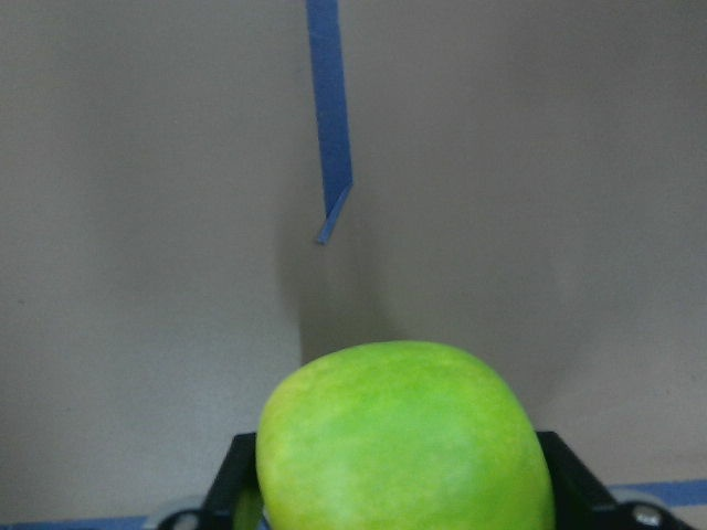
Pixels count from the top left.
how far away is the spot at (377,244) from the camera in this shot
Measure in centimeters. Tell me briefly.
Seen from the camera, the spot at (377,244) lies at a depth of 16.9 cm.
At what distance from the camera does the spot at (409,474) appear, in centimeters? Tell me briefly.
In camera coordinates, the spot at (409,474) has a depth of 12.2 cm.
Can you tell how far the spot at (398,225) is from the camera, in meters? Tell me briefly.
The estimated depth of the spot at (398,225) from the camera is 0.168 m.
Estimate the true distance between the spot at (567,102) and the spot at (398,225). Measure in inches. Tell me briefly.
The real-world distance between the spot at (567,102) and the spot at (398,225) is approximately 2.6 in.
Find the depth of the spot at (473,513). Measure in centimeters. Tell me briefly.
Along the camera's viewing axis, the spot at (473,513) is 11.7 cm out.
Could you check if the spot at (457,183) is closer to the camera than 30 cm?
Yep
